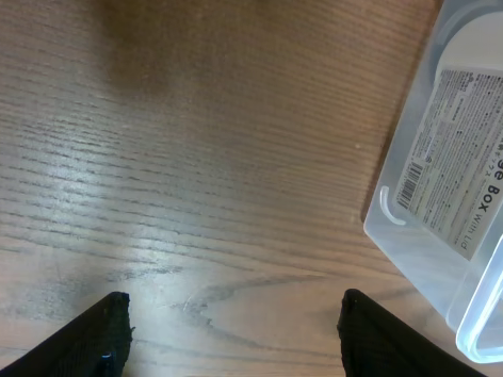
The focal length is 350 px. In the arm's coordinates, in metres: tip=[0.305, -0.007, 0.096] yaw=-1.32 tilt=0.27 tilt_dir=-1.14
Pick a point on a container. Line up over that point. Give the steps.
Container: pixel (465, 223)
Spot straight below the gripper: (178, 172)
Error right in the image ≈ 0.107 m
Error up in the image ≈ 0.000 m
Image right, in the arm's axes = (cos(yaw), sin(yaw)) = (cos(-1.32), sin(-1.32)) = (0.248, -0.969)
Image up, in the arm's axes = (-sin(yaw), cos(yaw)) = (0.969, 0.248)
Move = error right * image right + error up * image up = 0.107 * (0.248, -0.969) + 0.000 * (0.969, 0.248) = (0.027, -0.104) m
Goal = tip + move = (0.305, -0.007) + (0.027, -0.104) = (0.332, -0.111) m
Length of the move = sqrt(0.027^2 + (-0.104)^2) = 0.107 m
Lined up before moving (within 0.02 m)? 0.107 >= 0.02, so no
